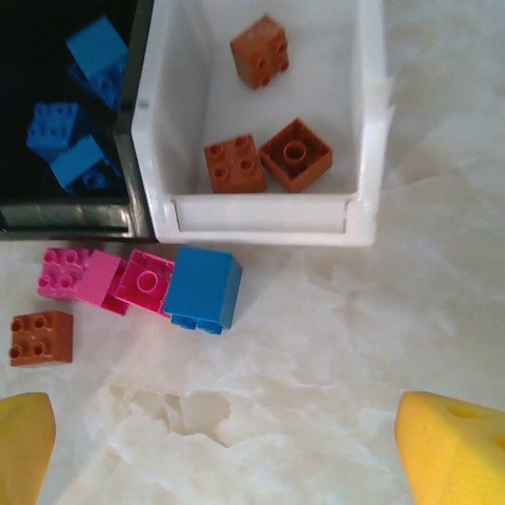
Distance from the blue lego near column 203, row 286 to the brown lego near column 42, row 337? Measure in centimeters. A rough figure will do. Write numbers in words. Eleven centimetres.
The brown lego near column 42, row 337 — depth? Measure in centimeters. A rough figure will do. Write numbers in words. Twenty-five centimetres.
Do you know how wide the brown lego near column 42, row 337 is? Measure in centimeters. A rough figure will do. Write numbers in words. Four centimetres.
